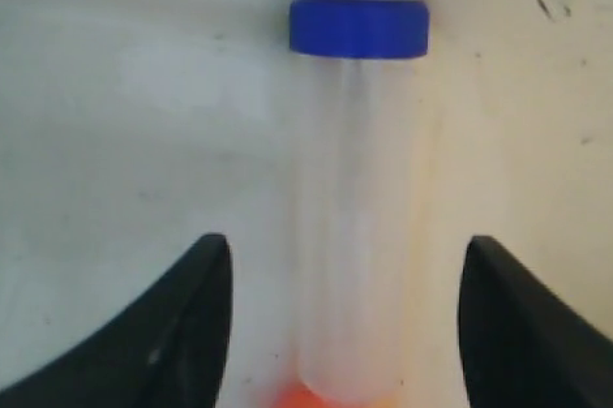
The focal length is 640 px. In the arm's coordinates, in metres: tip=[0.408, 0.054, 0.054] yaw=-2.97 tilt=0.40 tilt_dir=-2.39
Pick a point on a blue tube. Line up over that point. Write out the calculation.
Blue tube: at (358, 151)
Spot straight below the gripper: (280, 203)
Gap right in the image ~ 0.020 m
Gap up in the image ~ 0.013 m
Image right, in the arm's axes = (cos(yaw), sin(yaw)) = (cos(-2.97), sin(-2.97)) = (-0.985, -0.171)
Image up, in the arm's axes = (-sin(yaw), cos(yaw)) = (0.171, -0.985)
Move = gap right * image right + gap up * image up = 0.020 * (-0.985, -0.171) + 0.013 * (0.171, -0.985) = (-0.017, -0.016) m
Goal = tip + move = (0.408, 0.054) + (-0.017, -0.016) = (0.391, 0.038) m
Distance to move = sqrt((-0.017)**2 + (-0.016)**2) = 0.023 m
Lined up before moving (within 0.02 m)? 0.023 >= 0.02, so no
